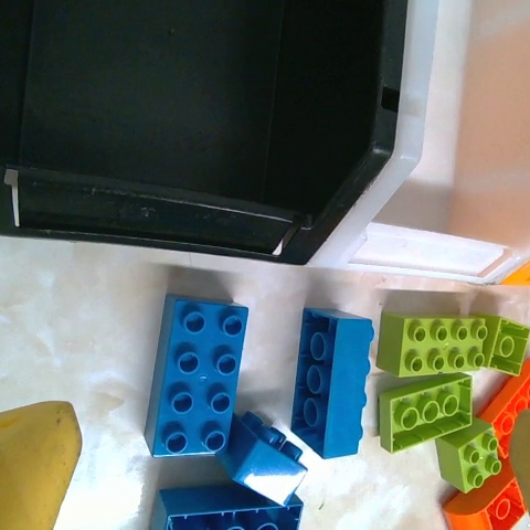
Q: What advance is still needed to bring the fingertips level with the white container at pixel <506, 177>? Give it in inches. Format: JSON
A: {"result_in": 6.0}
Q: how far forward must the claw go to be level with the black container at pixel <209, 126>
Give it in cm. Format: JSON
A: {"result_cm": 12.8}
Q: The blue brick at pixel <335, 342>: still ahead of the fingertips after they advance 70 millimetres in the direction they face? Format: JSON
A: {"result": true}
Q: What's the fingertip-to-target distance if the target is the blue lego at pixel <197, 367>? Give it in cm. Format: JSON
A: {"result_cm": 8.7}
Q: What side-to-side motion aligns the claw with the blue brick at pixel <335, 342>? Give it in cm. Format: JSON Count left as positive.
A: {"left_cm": -1.8}
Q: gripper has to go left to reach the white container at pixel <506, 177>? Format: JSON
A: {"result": false}
